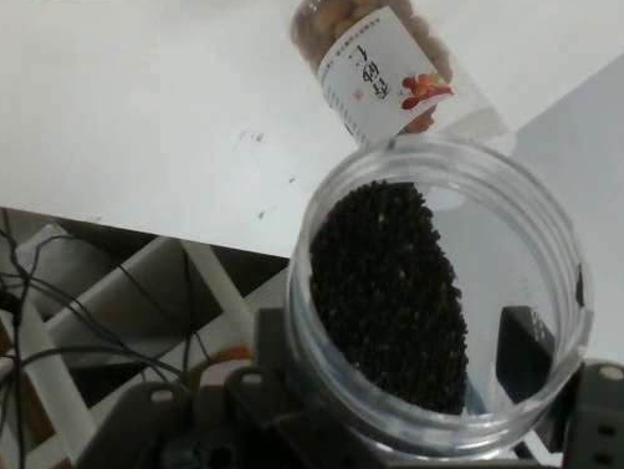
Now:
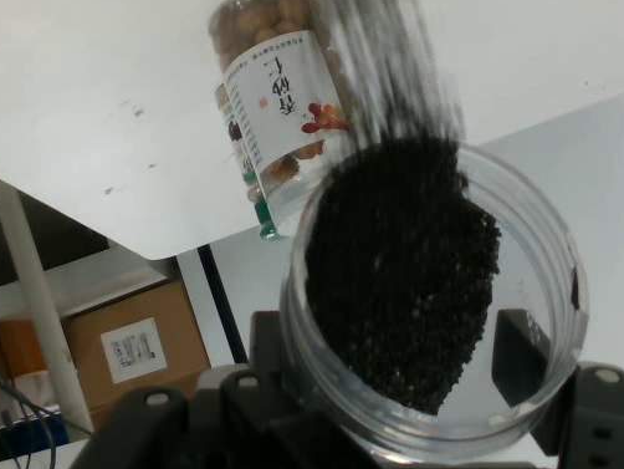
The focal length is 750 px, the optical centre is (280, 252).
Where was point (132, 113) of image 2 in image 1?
[253, 141]
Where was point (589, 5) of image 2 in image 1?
out of view
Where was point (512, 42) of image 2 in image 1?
out of view
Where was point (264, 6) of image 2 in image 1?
[335, 0]
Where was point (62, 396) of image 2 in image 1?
hidden
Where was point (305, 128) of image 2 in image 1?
[405, 105]
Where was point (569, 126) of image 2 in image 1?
out of view
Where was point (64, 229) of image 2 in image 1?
[248, 257]
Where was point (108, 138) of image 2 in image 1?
[240, 170]
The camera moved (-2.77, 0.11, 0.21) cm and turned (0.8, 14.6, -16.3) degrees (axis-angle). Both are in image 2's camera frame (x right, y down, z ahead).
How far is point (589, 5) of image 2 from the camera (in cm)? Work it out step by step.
In image 1: out of view, so can't triangulate
Depth ≈ 57.1 cm
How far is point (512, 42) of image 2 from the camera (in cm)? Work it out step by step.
In image 1: out of view, so can't triangulate
Depth ≈ 58.9 cm
